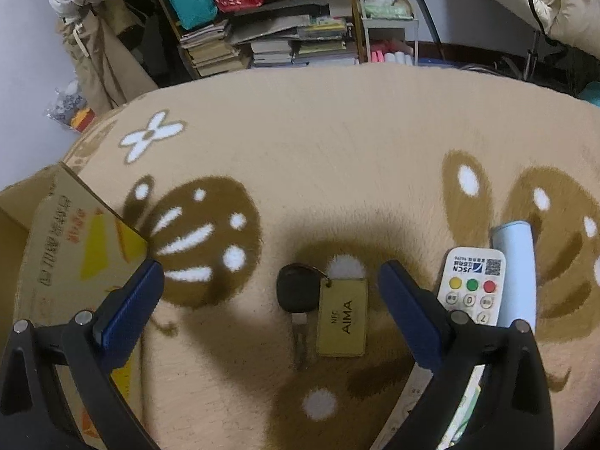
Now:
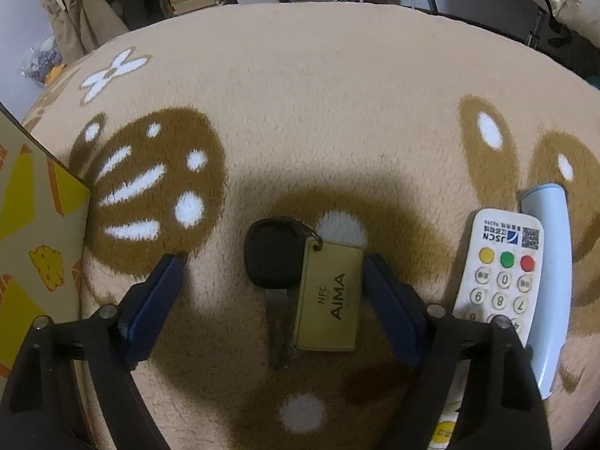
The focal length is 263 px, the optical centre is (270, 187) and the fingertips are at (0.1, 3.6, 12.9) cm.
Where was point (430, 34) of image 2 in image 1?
[422, 94]
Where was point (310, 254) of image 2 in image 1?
[324, 289]
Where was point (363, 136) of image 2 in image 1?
[363, 196]
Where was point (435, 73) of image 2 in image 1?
[425, 134]
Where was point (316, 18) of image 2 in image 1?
[326, 89]
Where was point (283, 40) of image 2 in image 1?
[300, 113]
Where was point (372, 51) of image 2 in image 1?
[373, 119]
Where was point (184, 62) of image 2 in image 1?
[218, 133]
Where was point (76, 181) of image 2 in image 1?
[136, 234]
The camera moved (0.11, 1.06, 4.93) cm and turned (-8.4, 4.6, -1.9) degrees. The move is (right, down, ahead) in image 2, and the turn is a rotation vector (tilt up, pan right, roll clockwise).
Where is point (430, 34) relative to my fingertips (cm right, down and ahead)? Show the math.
In image 1: (422, 94)
Lens distortion: too large to triangulate
Depth: about 18.0 cm
Right of the camera: about 15.0 cm
Down from the camera: about -14.4 cm
From the fingertips = (right, down, depth) - fingertips = (15.0, -14.4, 18.0) - (0.1, 3.6, 12.9) = (14.9, -18.0, 5.1) cm
Is that point where the fingertips would close? no
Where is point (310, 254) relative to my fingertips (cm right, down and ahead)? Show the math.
In image 1: (324, 289)
Lens distortion: too large to triangulate
Depth: about 11.1 cm
Right of the camera = (x - centre x) * depth / focal length = (310 - 270) * 11.1 / 263 = 1.7 cm
Down from the camera = (y - centre y) * depth / focal length = (254 - 187) * 11.1 / 263 = 2.8 cm
From the fingertips = (right, down, depth) - fingertips = (1.7, 2.8, 11.1) - (0.1, 3.6, 12.9) = (1.6, -0.8, -1.8) cm
Is that point where the fingertips would close? maybe
